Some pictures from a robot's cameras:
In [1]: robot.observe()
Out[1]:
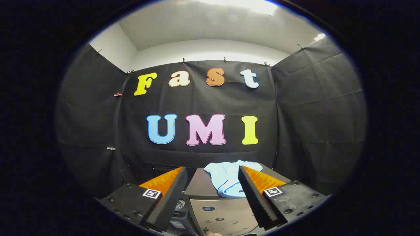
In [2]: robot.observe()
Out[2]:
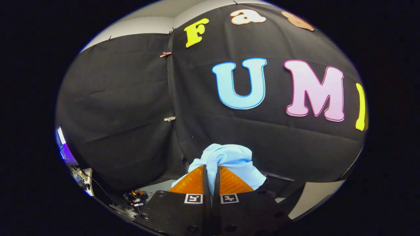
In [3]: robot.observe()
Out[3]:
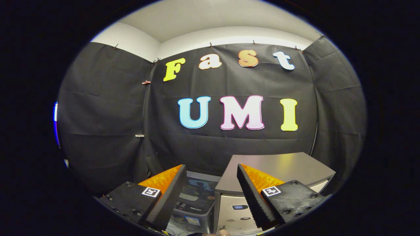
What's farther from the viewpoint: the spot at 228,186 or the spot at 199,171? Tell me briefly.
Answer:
It's the spot at 199,171.
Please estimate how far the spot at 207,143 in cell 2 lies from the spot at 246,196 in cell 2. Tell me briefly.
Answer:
About 0.858 meters.
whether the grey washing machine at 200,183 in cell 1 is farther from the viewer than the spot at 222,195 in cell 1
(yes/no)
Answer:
yes
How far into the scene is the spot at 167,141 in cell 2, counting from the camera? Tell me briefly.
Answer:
Approximately 1.006 meters.
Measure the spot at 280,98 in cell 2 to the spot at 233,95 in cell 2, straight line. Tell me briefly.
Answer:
Just about 0.273 meters.
